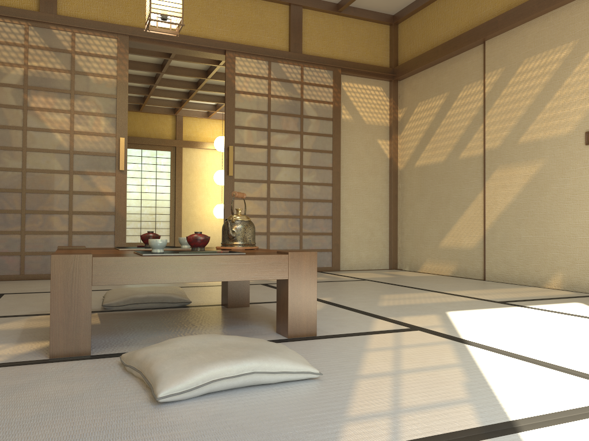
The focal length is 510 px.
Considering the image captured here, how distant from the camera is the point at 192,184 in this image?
11.0m

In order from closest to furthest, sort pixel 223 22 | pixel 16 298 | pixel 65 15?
1. pixel 16 298
2. pixel 65 15
3. pixel 223 22

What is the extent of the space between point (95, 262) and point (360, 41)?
16.1 feet

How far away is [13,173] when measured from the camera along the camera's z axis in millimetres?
4376

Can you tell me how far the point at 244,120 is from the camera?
522 centimetres

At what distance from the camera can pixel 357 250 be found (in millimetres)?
5840

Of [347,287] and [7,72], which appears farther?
[7,72]

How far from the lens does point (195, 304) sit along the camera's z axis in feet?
9.81

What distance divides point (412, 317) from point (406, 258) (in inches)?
131

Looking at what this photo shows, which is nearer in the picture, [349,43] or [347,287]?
[347,287]

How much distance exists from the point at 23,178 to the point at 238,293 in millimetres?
2637

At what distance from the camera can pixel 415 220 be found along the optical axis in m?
5.73

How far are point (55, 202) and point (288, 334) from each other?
3.27 meters

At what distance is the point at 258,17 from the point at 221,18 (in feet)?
1.34

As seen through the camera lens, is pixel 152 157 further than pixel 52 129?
Yes

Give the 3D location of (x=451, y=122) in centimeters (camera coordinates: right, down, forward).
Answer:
(160, -100, 520)

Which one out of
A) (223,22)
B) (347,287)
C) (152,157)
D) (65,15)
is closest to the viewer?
(347,287)

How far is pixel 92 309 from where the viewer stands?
279cm

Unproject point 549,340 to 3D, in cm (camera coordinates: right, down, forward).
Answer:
(103, 49, 206)

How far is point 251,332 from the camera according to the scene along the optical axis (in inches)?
85.6

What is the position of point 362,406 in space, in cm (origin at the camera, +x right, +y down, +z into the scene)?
(17, 46, 126)

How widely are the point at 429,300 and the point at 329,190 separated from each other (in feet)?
8.30

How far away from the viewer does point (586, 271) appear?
3.79 m
